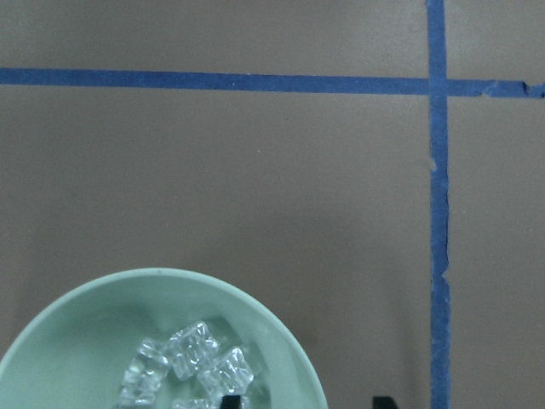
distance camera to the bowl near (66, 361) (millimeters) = 177
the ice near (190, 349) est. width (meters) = 0.024
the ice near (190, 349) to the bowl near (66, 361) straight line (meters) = 0.055
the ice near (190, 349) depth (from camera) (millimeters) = 197
